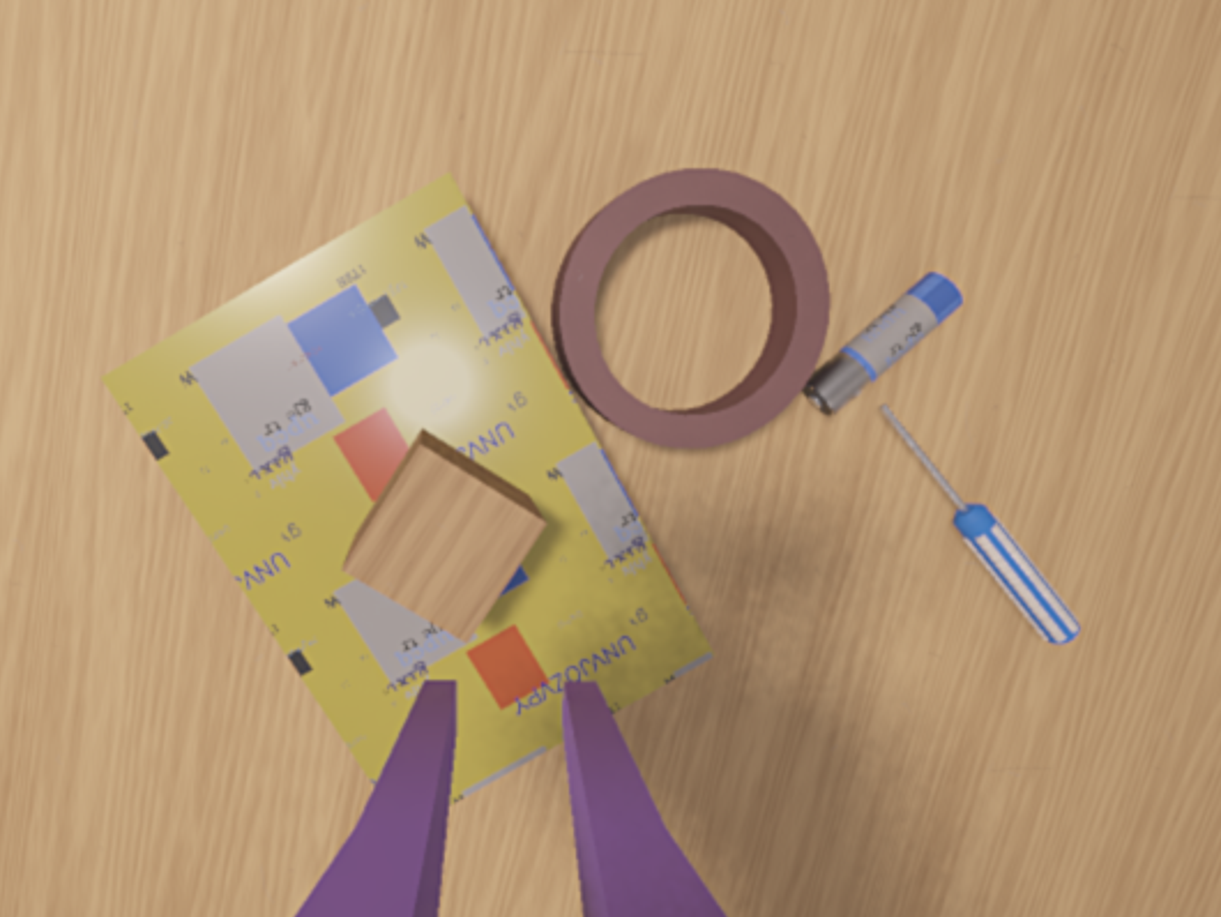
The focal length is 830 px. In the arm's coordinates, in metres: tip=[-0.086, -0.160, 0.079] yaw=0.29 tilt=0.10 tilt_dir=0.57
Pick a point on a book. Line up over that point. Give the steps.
Book: pixel (330, 432)
Where the gripper would land: (473, 532)
Error right in the picture: about -0.047 m
Error up in the picture: about 0.027 m
Picture right, in the arm's axes = (cos(yaw), sin(yaw)) = (cos(0.29), sin(0.29)) = (0.958, 0.286)
Picture up, in the arm's axes = (-sin(yaw), cos(yaw)) = (-0.286, 0.958)
Move = error right * picture right + error up * picture up = -0.047 * (0.958, 0.286) + 0.027 * (-0.286, 0.958) = (-0.053, 0.012) m
New position = tip + move = (-0.086, -0.160) + (-0.053, 0.012) = (-0.139, -0.148) m
Length of the move = sqrt((-0.053)^2 + 0.012^2) = 0.054 m
Lined up before moving (within 0.02 m)? 0.054 >= 0.02, so no
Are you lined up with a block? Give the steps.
Block: pixel (443, 537)
Where the gripper would land: (473, 532)
Error right in the picture: about -0.010 m
Error up in the picture: about -0.001 m
Picture right, in the arm's axes = (cos(yaw), sin(yaw)) = (cos(0.29), sin(0.29)) = (0.958, 0.286)
Picture up, in the arm's axes = (-sin(yaw), cos(yaw)) = (-0.286, 0.958)
Move = error right * picture right + error up * picture up = -0.010 * (0.958, 0.286) + (-0.001) * (-0.286, 0.958) = (-0.009, -0.004) m
New position = tip + move = (-0.086, -0.160) + (-0.009, -0.004) = (-0.095, -0.164) m
Length of the move = sqrt((-0.009)^2 + (-0.004)^2) = 0.010 m
Lined up (within 0.02 m)? 0.010 < 0.02, so yes
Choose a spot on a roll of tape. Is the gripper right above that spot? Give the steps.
Roll of tape: pixel (789, 296)
Where the gripper would land: (473, 532)
Error right in the picture: about 0.123 m
Error up in the picture: about 0.073 m
Picture right, in the arm's axes = (cos(yaw), sin(yaw)) = (cos(0.29), sin(0.29)) = (0.958, 0.286)
Picture up, in the arm's axes = (-sin(yaw), cos(yaw)) = (-0.286, 0.958)
Move = error right * picture right + error up * picture up = 0.123 * (0.958, 0.286) + 0.073 * (-0.286, 0.958) = (0.097, 0.105) m
New position = tip + move = (-0.086, -0.160) + (0.097, 0.105) = (0.011, -0.055) m
Length of the move = sqrt(0.097^2 + 0.105^2) = 0.143 m
Lined up (within 0.02 m)? 0.143 >= 0.02, so no
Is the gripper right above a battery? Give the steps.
Battery: pixel (883, 344)
Where the gripper would land: (473, 532)
Error right in the picture: about 0.161 m
Error up in the picture: about 0.055 m
Picture right, in the arm's axes = (cos(yaw), sin(yaw)) = (cos(0.29), sin(0.29)) = (0.958, 0.286)
Picture up, in the arm's axes = (-sin(yaw), cos(yaw)) = (-0.286, 0.958)
Move = error right * picture right + error up * picture up = 0.161 * (0.958, 0.286) + 0.055 * (-0.286, 0.958) = (0.139, 0.099) m
New position = tip + move = (-0.086, -0.160) + (0.139, 0.099) = (0.053, -0.061) m
Length of the move = sqrt(0.139^2 + 0.099^2) = 0.171 m
Lined up (within 0.02 m)? 0.171 >= 0.02, so no
